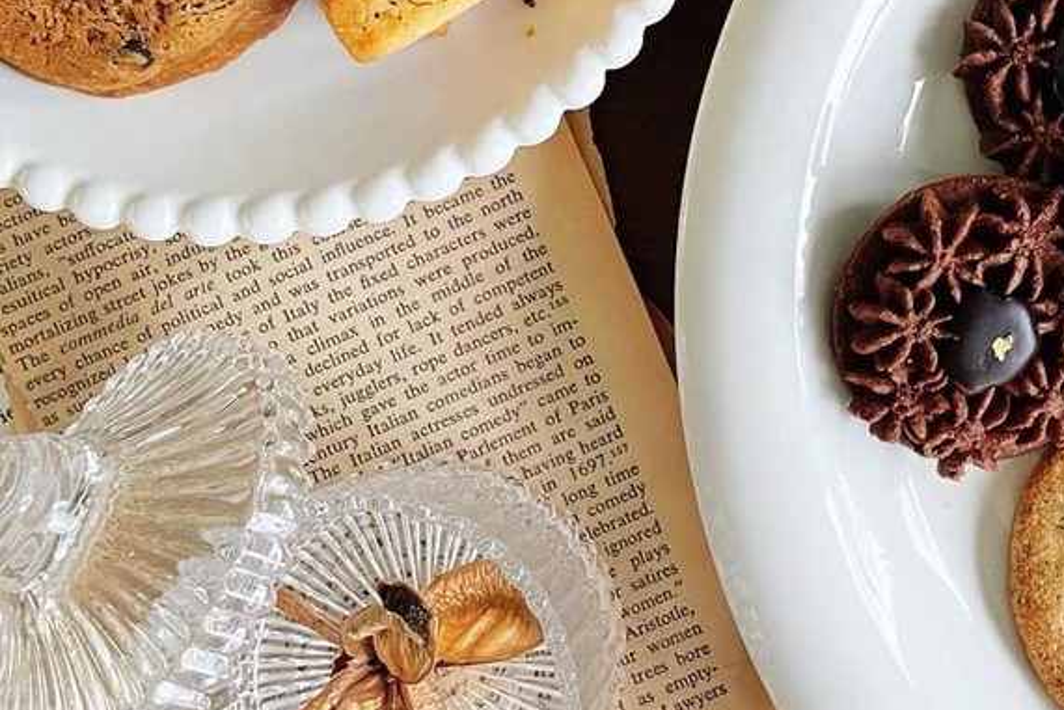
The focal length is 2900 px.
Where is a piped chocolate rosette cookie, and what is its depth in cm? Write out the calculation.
Position in the image: (971, 323)
Edge pixels: (956, 476), (979, 174)
Size in pixels = sqrt((979 - 956)^2 + (476 - 174)^2) = 303 px
Actual size ≈ 4.9 cm
Depth = focal length * actual size / size in pixels = 2900 * 4.9 / 303 = 46.9 cm
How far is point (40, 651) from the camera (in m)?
0.485
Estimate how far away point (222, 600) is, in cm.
48.6
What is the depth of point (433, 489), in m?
0.502
